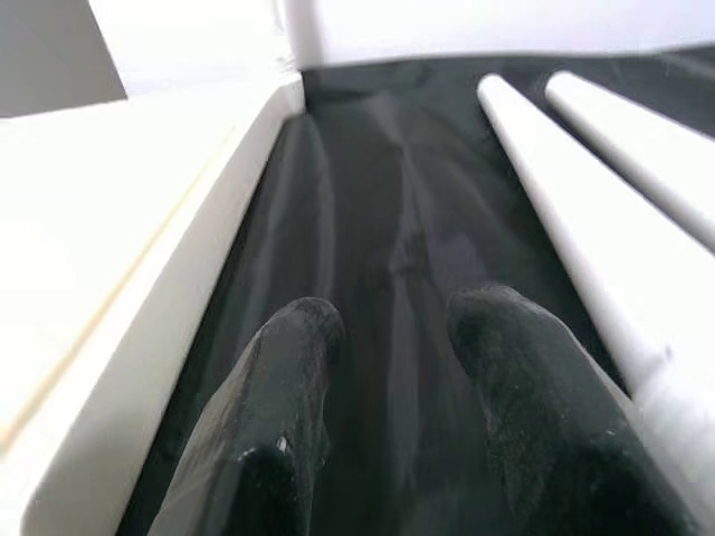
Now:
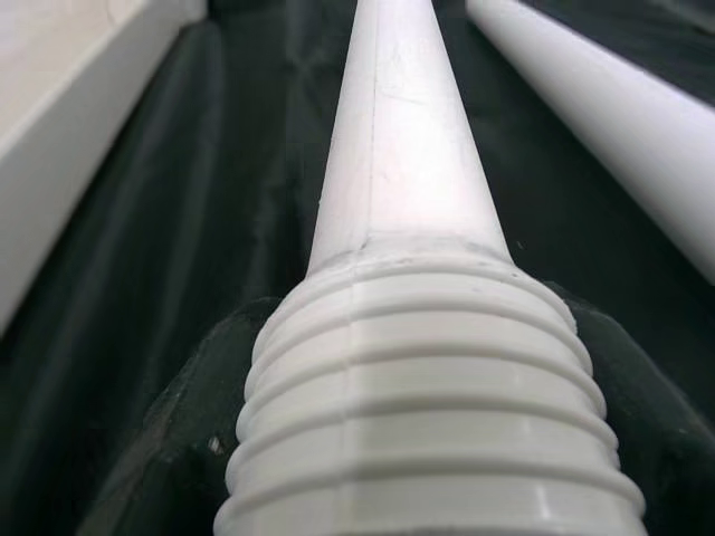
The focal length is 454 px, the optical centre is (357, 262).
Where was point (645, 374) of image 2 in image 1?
on the gripper
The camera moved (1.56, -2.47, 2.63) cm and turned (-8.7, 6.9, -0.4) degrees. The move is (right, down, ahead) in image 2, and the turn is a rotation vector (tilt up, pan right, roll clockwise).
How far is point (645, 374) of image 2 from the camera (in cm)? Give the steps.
In image 1: it moves with the camera, so can't triangulate
Depth ≈ 6.5 cm
